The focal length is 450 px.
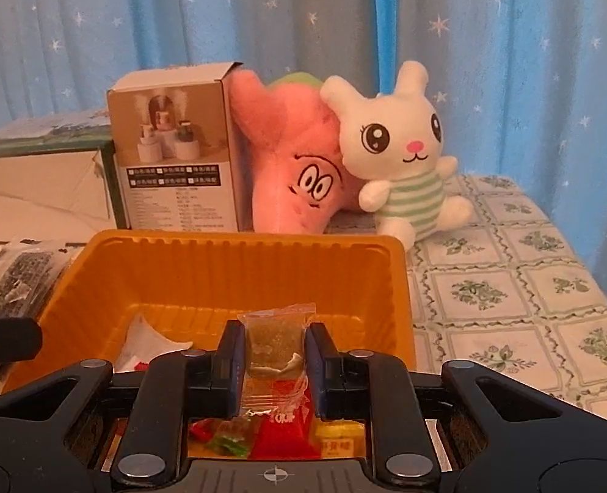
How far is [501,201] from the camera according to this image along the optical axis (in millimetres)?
569

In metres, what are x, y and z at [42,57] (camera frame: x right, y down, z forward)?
(-0.556, -0.401, 0.802)

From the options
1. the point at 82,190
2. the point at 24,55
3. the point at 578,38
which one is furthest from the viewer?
the point at 24,55

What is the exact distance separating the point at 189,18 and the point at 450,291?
60.3cm

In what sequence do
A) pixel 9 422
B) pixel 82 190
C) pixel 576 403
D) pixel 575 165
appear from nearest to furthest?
pixel 9 422, pixel 576 403, pixel 82 190, pixel 575 165

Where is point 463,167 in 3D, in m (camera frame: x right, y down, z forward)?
(0.239, -0.115, 0.644)

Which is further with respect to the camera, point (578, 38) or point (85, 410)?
point (578, 38)

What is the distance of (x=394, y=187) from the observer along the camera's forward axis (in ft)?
1.488

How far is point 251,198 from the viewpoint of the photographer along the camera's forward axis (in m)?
0.538

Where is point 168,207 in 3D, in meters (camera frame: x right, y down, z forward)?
(-0.154, -0.044, 0.507)

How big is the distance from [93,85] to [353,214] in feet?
1.969

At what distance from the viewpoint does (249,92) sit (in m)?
0.457

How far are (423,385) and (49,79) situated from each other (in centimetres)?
99.5

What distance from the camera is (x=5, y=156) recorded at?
0.461m

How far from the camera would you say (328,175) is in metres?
0.488

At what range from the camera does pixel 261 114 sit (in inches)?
18.42

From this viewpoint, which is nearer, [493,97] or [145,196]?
[145,196]

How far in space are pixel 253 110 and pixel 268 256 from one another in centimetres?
17.7

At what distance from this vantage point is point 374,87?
62.4 cm

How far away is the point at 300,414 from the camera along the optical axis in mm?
277

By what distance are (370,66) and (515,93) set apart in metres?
0.228

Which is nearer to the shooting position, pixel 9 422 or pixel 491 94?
pixel 9 422

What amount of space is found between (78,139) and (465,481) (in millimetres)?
532
